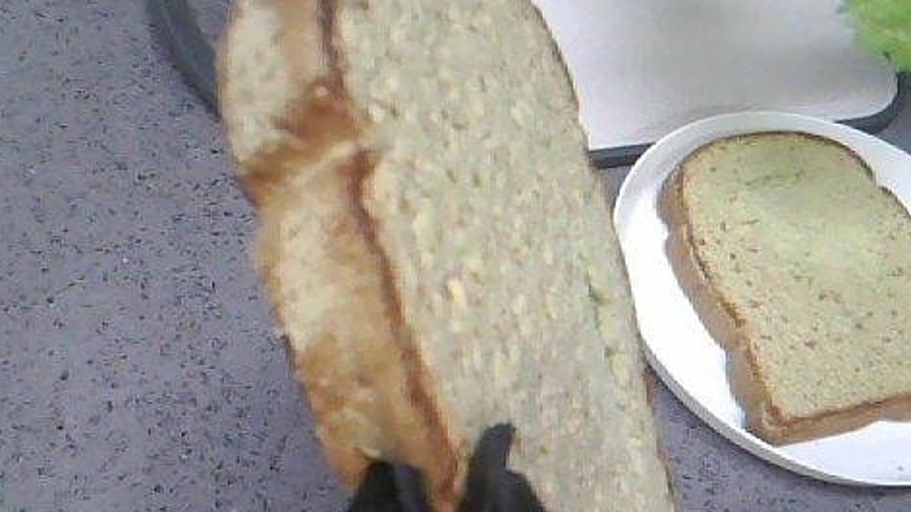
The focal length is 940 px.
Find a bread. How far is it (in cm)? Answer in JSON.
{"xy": [811, 275], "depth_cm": 38.3}
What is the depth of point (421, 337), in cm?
11.7
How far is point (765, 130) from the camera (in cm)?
43.0
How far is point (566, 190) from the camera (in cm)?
17.4
